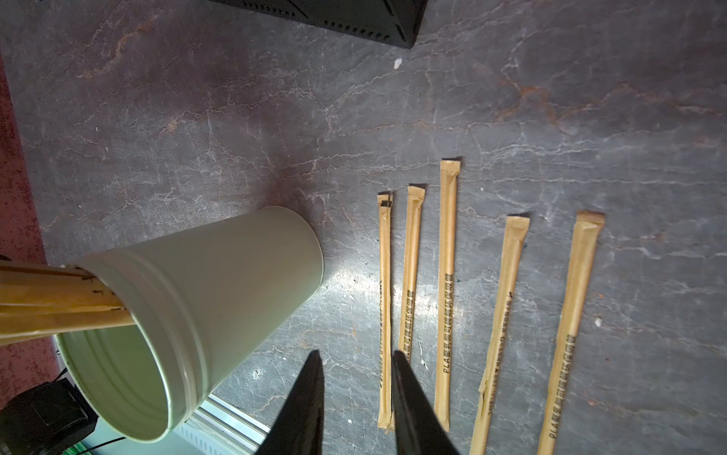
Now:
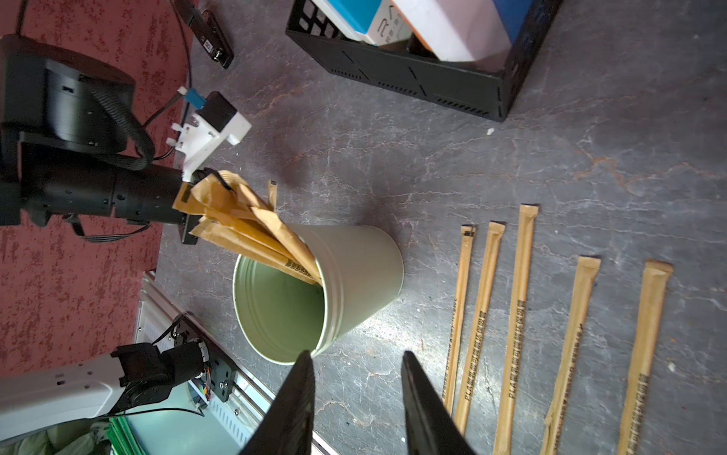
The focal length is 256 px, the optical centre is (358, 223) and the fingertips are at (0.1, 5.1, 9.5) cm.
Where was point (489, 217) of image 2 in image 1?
[407, 179]
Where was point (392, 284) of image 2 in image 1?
[309, 275]
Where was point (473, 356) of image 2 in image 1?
[405, 337]
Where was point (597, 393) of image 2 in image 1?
[527, 355]
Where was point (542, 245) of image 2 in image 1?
[467, 207]
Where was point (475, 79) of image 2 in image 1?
out of view
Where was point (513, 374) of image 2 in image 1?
[446, 350]
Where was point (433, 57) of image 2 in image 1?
out of view
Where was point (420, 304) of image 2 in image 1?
[345, 289]
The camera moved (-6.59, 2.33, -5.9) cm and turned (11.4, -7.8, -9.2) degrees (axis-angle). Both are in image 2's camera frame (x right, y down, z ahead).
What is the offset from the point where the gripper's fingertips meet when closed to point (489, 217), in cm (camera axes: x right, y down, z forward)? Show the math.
Same point in image 1: (407, 179)
Lens distortion: small
Corrected for the turn = (407, 179) rotated by (-11.4, 7.8, 9.2) degrees = (446, 241)
Parallax in x = 446 - 489 = -43 px
Pixels from centre = 446 - 358 = 88 px
Depth = (focal length × move right - pixels from centre × move ahead) / parallax = (256 × (-6.59) - 88 × (-5.9)) / (-43) = (-1687.04 - (-519.2)) / (-43) = -1167.84 / (-43) = 27.2 cm
Right of the camera = (x - centre x) × depth / focal length = (489 - 358) × 27.2 / 256 = 13.9 cm
Down from the camera = (y - centre y) × depth / focal length = (217 - 223) × 27.2 / 256 = -0.6 cm
Offset = (right, down, depth) - fingertips = (13.9, -0.6, 27.2) - (0.1, 5.1, 9.5) = (13.8, -5.7, 17.7) cm
Between the fingers? no
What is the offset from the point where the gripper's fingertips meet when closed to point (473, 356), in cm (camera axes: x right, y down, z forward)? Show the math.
Same point in image 1: (405, 337)
Lens distortion: small
Corrected for the turn = (405, 337) rotated by (-11.4, 7.8, 9.2) degrees = (424, 421)
Parallax in y = 421 - 356 = 65 px
Pixels from centre = 421 - 223 = 198 px
Depth = (focal length × move down - pixels from centre × move ahead) / parallax = (256 × 2.33 - 198 × (-5.9)) / 65 = (596.48 - (-1168.2)) / 65 = 1764.68 / 65 = 27.1 cm
Right of the camera ≈ 12.2 cm
Down from the camera ≈ 13.2 cm
Offset = (right, down, depth) - fingertips = (12.2, 13.2, 27.1) - (0.1, 5.1, 9.5) = (12.1, 8.1, 17.6) cm
Between the fingers? no
